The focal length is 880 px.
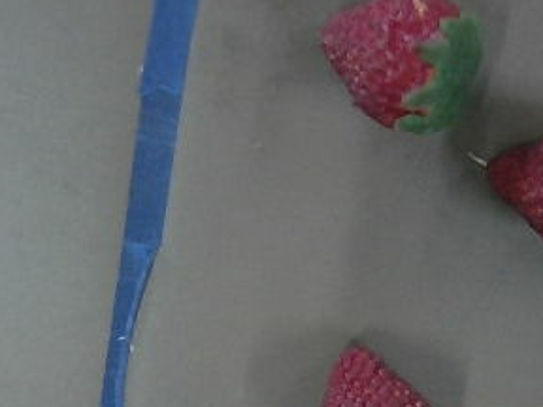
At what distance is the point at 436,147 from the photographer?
22.3 cm

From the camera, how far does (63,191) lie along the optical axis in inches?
8.75

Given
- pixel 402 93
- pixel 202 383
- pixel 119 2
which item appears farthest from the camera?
pixel 202 383

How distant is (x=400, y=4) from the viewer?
192 millimetres

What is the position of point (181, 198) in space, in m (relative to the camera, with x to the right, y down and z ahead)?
(-0.023, -0.001, 0.224)

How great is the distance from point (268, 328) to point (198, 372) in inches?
0.88

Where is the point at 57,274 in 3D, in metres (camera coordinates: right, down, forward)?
(-0.055, 0.018, 0.227)

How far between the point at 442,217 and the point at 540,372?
0.05 metres

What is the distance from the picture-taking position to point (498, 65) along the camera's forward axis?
0.719ft

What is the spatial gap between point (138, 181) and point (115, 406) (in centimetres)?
6.3

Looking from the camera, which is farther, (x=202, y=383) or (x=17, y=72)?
(x=202, y=383)

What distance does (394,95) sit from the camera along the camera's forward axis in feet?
0.63

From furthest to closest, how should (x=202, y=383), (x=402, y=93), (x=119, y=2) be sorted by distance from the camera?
(x=202, y=383) > (x=119, y=2) > (x=402, y=93)

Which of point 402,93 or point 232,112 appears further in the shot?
point 232,112

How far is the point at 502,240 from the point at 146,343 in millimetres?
98

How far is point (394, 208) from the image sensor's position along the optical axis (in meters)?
0.23

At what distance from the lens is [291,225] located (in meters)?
0.23

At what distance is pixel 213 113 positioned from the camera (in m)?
0.22

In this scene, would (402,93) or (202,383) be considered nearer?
(402,93)

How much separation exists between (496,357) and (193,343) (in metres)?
0.08

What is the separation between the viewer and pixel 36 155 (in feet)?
0.72

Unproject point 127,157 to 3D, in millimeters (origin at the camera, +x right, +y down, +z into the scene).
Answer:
(-36, -12, 221)

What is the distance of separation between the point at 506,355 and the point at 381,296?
0.127 feet
